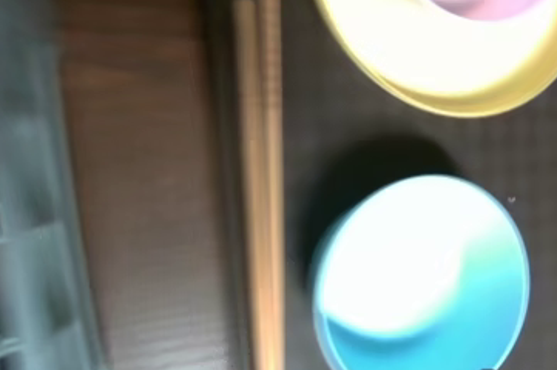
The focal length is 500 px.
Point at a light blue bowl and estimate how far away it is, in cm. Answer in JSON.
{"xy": [401, 367], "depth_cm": 28.3}
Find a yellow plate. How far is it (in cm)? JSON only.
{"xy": [463, 67], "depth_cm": 29.9}
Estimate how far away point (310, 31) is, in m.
0.275
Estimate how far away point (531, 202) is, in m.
0.324
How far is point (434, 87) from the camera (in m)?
0.291
